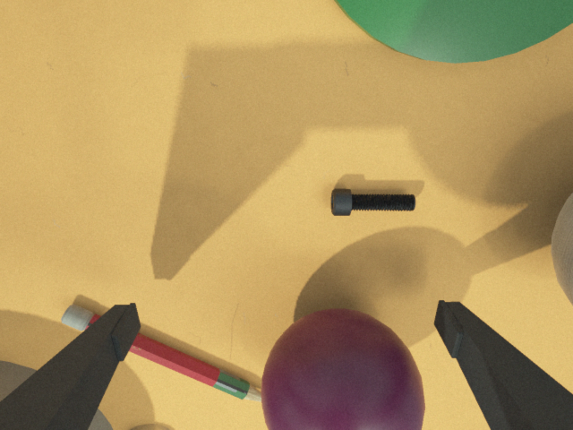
> How far into the scene is the bolt, counting from the camera? Measure in mm. A rough figure will do.
About 123 millimetres.
> How far into the scene is the pencil, counting from the camera? Measure in mm. A rough figure will do.
About 153 millimetres.
> How far into the scene is the spot at pixel (x=451, y=167), counting from the camera? Measure in mm. A rough figure will do.
About 125 millimetres.
